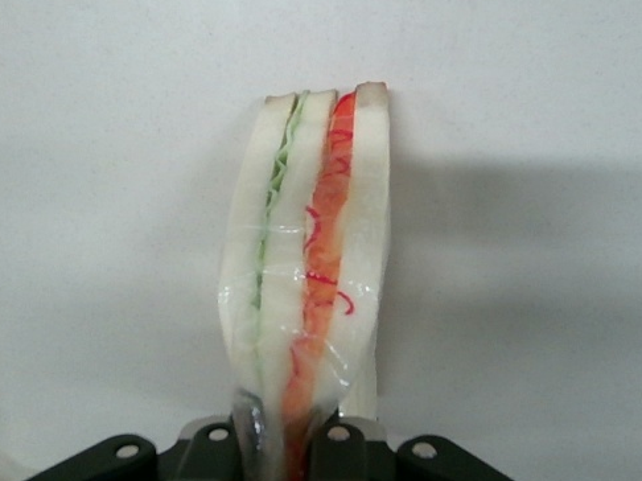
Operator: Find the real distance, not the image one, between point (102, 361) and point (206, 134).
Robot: Roughly 4.8 in in a straight line.
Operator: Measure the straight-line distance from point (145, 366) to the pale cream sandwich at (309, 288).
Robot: Roughly 5.4 in.
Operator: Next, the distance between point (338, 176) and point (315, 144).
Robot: ~0.7 in
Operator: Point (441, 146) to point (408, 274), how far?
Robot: About 2.1 in, straight-line.
